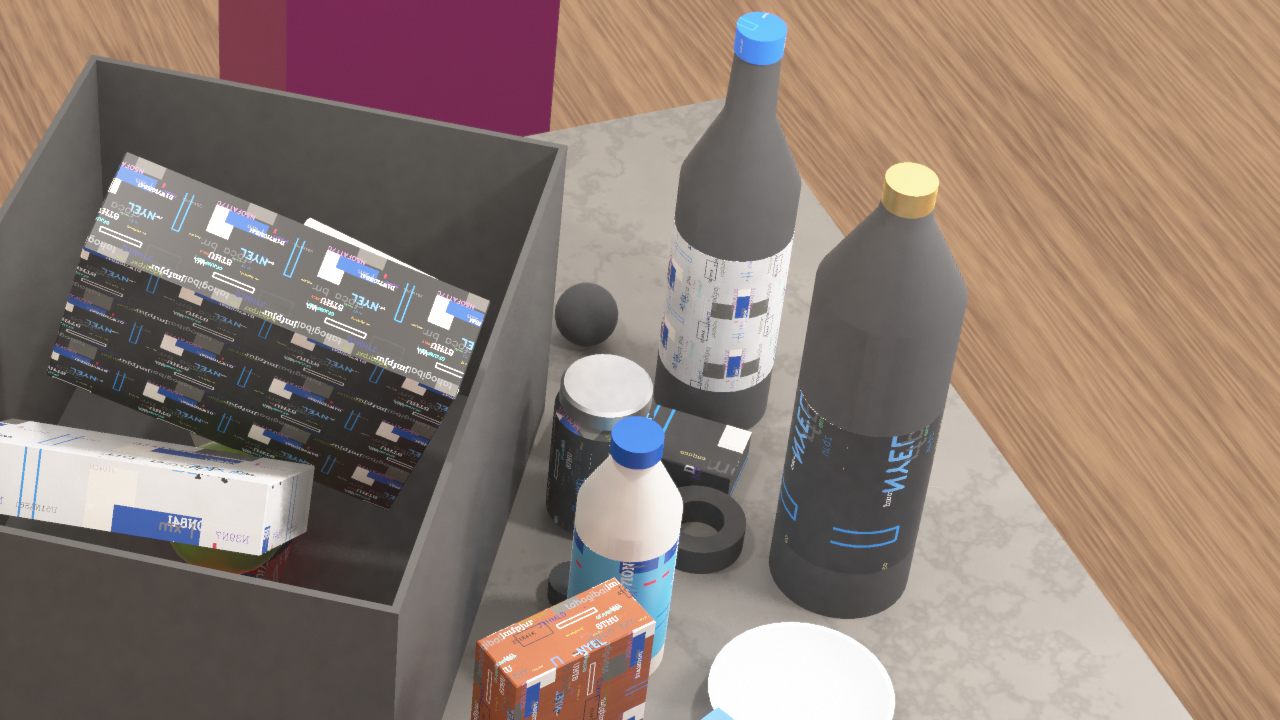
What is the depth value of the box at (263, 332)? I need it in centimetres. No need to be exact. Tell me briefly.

The box at (263, 332) sits 151 centimeters from the camera.

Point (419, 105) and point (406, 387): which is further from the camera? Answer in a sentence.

From the camera's viewpoint, the farther of point (419, 105) and point (406, 387) is point (419, 105).

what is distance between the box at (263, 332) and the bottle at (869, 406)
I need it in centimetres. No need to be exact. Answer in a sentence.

The segment joining the box at (263, 332) and the bottle at (869, 406) has a length of 36 centimeters.

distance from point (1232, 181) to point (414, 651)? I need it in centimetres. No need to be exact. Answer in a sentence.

Measured point to point, point (1232, 181) and point (414, 651) are 225 centimeters apart.

